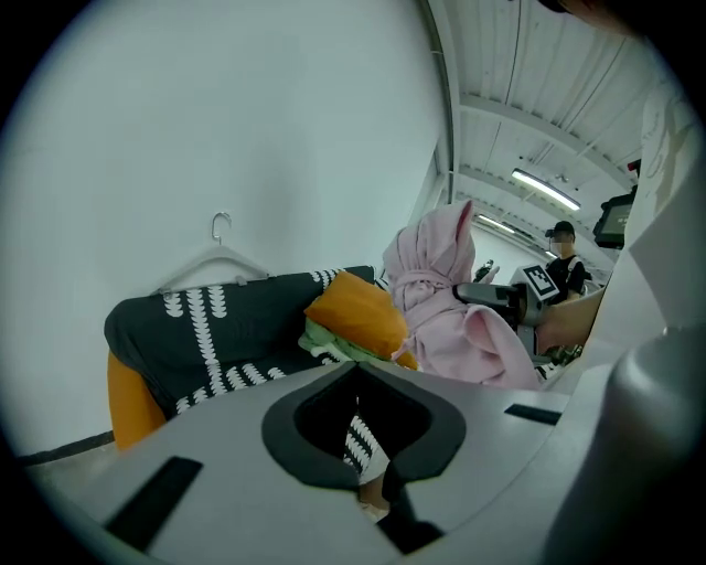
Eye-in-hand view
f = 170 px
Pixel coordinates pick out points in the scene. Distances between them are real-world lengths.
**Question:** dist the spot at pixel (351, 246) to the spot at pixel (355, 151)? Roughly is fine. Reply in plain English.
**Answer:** They're about 552 millimetres apart.

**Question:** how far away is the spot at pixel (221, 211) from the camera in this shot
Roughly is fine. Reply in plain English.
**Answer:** It's about 386 millimetres away.

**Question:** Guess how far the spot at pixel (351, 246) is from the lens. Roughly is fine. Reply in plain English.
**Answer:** About 1064 millimetres from the camera.

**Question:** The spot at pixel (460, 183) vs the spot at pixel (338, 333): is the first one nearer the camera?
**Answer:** no

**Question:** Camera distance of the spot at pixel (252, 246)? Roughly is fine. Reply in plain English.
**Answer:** That's 521 millimetres.

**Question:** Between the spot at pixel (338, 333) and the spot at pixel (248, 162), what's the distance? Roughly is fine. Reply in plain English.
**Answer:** Estimated: 705 millimetres.

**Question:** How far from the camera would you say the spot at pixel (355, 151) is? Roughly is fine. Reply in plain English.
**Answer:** Around 694 millimetres.

